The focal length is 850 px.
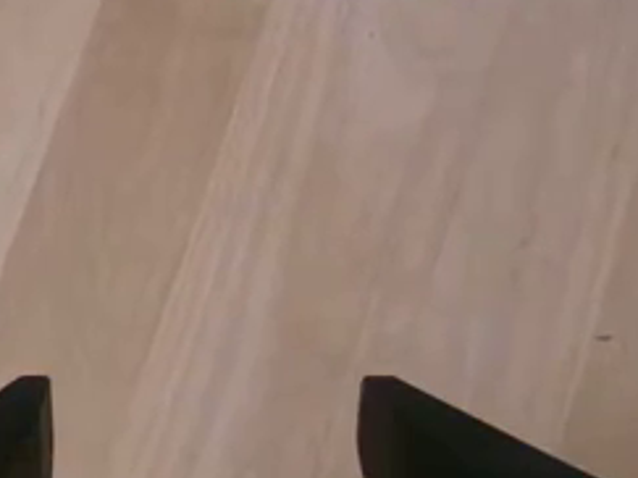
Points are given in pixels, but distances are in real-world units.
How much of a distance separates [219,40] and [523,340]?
0.106 metres

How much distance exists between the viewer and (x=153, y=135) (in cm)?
22.3

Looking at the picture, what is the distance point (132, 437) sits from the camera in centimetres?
20.3

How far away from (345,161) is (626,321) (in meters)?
0.071

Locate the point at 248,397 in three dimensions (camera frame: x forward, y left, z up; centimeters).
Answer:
(20.2, 1.7, -3.8)

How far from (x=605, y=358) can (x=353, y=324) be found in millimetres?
53

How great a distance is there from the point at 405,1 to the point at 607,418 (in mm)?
109

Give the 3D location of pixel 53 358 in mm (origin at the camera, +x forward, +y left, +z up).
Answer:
(210, 68, -31)

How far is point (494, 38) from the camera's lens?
21.9 cm

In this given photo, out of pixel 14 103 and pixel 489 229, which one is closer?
pixel 489 229

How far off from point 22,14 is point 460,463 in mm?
203

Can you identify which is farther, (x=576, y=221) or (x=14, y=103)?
(x=14, y=103)

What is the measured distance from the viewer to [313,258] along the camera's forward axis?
210 millimetres

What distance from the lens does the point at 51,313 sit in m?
0.213

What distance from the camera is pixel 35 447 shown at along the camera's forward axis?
86 millimetres

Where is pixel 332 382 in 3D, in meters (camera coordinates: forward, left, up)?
(0.202, -0.002, -0.033)

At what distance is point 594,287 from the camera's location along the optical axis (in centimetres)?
20.2

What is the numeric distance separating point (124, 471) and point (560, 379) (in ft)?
0.330

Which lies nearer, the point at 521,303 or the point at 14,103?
the point at 521,303

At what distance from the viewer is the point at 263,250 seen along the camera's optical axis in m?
0.211

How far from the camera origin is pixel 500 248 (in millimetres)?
206
